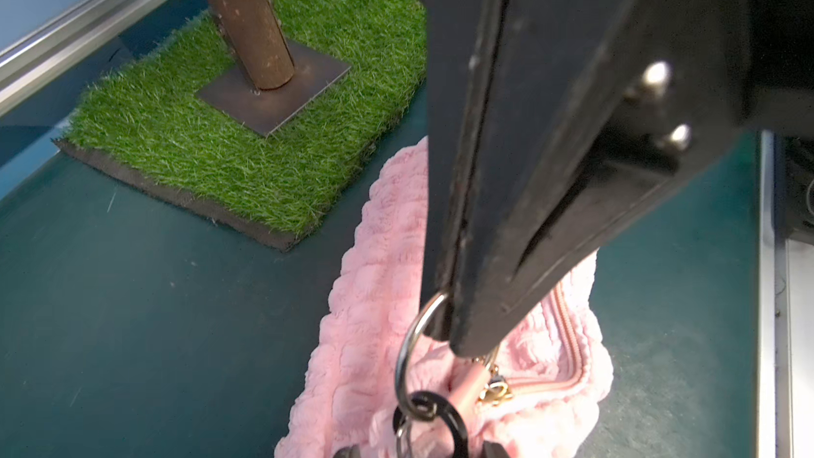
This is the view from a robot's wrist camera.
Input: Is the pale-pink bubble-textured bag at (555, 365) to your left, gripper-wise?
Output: no
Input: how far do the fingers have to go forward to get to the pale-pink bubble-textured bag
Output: 25 millimetres
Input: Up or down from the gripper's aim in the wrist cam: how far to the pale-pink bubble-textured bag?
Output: 3 millimetres up
